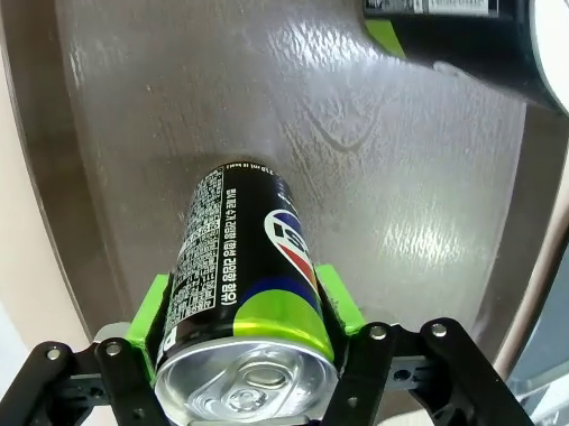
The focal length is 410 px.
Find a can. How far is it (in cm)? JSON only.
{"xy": [246, 350], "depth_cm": 8.9}
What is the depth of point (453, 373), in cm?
7.9
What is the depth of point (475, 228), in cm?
22.1
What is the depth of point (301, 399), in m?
0.10
